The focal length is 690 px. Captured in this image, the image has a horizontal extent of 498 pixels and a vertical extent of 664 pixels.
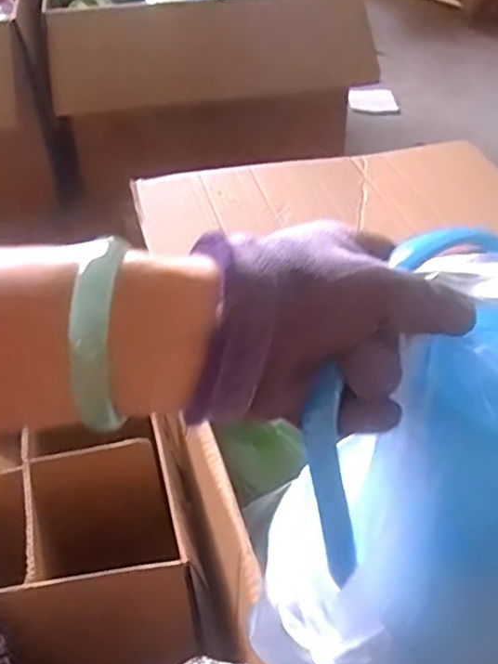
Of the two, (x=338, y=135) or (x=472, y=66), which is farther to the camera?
(x=472, y=66)

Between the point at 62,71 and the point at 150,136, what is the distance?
20.2 cm

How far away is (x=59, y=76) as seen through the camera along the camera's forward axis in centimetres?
126.4

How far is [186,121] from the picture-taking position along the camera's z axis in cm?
139.6

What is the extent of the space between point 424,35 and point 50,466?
1.53 m

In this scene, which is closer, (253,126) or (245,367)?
(245,367)

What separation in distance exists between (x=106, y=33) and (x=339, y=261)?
4.086 ft

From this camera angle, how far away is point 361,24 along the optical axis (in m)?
1.37

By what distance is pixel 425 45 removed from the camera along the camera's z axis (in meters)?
1.79

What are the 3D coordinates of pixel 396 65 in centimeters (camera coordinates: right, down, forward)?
(37.3, -67.4, 181.1)

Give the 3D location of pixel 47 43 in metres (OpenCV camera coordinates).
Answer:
(-0.370, -0.529, 1.296)

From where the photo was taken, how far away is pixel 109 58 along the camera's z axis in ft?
4.30

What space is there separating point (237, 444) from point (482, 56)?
5.020ft

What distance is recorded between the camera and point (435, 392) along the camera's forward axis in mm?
279

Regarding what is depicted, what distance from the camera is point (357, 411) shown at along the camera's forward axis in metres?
0.28

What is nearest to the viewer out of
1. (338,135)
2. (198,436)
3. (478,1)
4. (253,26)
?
(198,436)

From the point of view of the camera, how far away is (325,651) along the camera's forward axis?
0.31m

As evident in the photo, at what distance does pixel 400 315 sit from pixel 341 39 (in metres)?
1.25

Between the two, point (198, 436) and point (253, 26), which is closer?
point (198, 436)

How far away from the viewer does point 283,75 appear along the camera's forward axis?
1.40m

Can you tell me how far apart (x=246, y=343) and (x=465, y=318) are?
0.11 metres

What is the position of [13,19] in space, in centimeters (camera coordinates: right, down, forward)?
(-43.9, -58.1, 131.5)

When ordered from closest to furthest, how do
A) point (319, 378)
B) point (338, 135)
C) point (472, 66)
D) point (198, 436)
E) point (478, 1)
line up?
point (319, 378) → point (198, 436) → point (338, 135) → point (472, 66) → point (478, 1)
